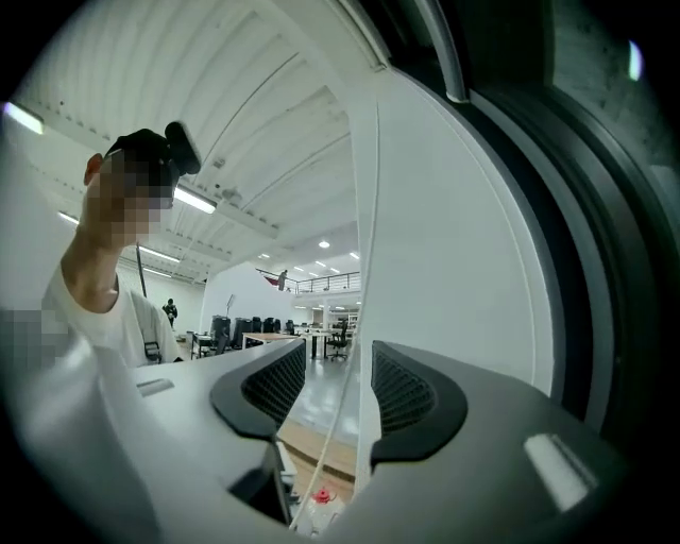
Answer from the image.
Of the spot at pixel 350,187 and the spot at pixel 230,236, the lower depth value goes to the spot at pixel 350,187.
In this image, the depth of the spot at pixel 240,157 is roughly 117 centimeters.
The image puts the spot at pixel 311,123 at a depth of 96 centimeters.
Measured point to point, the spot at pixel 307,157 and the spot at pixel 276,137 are 32 centimeters apart.
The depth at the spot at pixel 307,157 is 126 centimeters.
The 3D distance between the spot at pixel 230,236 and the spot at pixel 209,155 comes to 167 centimeters.
